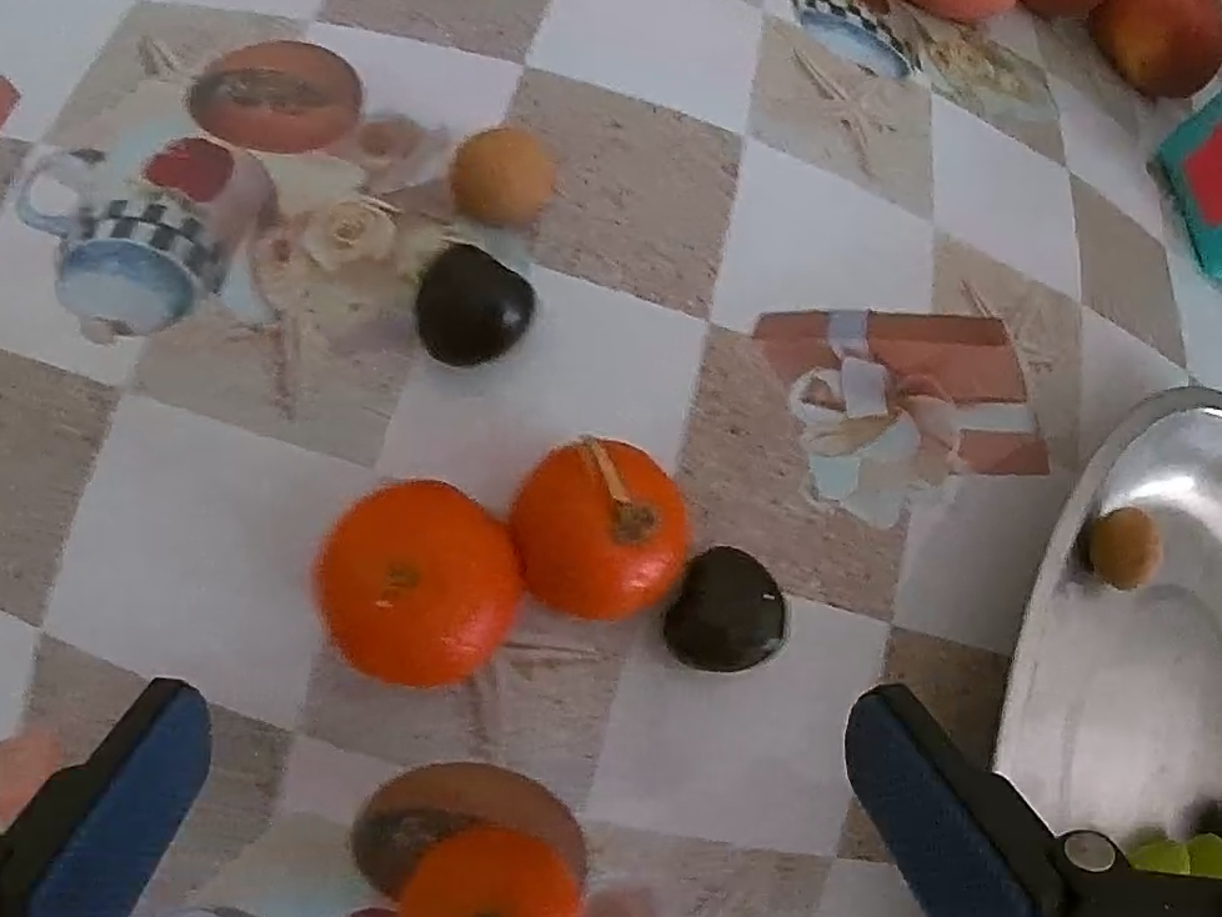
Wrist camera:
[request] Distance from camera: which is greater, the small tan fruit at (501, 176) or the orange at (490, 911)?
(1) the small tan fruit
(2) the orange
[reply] (1)
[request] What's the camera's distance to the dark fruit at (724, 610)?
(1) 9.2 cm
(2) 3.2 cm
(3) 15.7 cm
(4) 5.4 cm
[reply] (3)
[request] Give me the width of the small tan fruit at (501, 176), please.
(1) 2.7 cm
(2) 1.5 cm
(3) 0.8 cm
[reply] (1)
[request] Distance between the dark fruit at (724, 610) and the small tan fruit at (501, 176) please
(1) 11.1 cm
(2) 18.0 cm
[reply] (1)
